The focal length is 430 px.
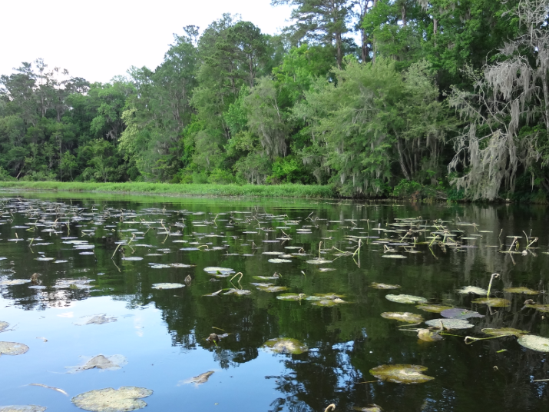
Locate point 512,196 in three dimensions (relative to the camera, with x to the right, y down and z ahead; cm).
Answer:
(1385, -56, 2533)

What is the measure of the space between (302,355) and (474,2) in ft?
93.2

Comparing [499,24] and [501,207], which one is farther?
[499,24]

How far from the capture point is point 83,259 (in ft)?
21.6

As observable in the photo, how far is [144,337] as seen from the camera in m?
3.41

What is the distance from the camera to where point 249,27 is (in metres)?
44.0

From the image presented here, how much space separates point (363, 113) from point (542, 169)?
34.4ft

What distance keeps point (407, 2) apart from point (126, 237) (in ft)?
109

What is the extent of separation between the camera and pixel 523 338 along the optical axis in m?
3.35

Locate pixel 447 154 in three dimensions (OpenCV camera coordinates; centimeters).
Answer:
(1182, -355, 2977)

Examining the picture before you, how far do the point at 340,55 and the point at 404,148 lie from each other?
14373mm

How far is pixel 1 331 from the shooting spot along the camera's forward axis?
345cm

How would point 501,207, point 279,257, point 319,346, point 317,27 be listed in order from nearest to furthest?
point 319,346 → point 279,257 → point 501,207 → point 317,27

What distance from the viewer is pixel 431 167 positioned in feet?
91.4

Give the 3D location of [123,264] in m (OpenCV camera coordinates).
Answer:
(-2.19, 0.84, 6.26)

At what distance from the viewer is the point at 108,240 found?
27.9ft

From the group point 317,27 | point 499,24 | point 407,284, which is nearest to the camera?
point 407,284

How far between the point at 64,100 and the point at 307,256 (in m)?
77.4

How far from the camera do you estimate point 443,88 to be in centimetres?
2938

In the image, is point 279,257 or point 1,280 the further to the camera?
point 279,257

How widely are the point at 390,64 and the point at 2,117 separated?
62.6 meters

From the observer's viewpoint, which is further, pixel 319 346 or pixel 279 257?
pixel 279 257

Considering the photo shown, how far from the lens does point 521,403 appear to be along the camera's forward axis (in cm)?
244
